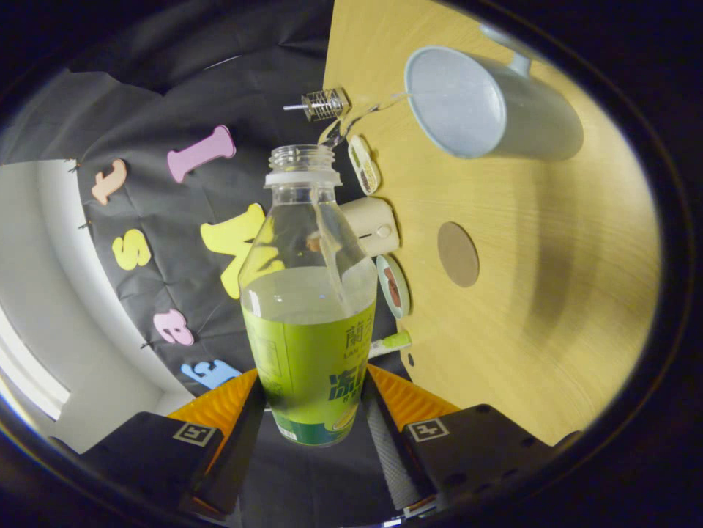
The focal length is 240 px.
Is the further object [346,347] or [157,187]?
[157,187]

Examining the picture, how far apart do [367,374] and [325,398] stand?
0.115 ft

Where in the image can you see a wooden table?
(534,307)

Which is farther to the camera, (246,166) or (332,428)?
(246,166)

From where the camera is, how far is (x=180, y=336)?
2.827 ft

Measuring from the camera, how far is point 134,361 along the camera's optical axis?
3.098ft

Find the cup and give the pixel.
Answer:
(484, 102)

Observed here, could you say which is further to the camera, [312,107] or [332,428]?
[312,107]

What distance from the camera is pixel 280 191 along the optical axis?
0.275ft

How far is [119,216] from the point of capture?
631mm

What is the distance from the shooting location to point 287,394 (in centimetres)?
9.1

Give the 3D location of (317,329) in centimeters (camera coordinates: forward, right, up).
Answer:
(7.8, -1.1, -2.6)

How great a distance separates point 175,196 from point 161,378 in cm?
142.1

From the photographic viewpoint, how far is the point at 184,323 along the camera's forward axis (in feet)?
2.75

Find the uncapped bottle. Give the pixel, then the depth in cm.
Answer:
(307, 323), 7.7 cm

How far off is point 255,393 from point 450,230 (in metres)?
0.37

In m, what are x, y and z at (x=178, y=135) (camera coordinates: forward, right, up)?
(0.563, -0.612, 0.568)

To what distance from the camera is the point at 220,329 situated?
883 mm

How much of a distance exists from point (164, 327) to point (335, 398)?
1.19m

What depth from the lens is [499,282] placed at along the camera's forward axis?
0.26 meters
